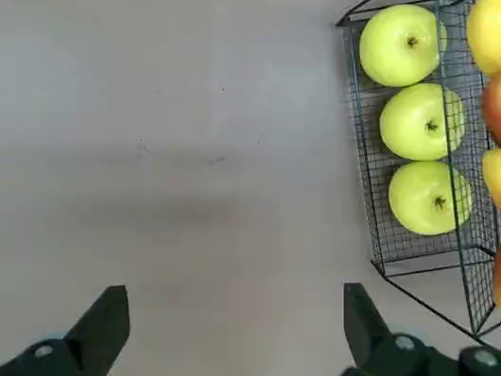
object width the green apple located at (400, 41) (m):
0.10
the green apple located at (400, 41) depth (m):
0.47
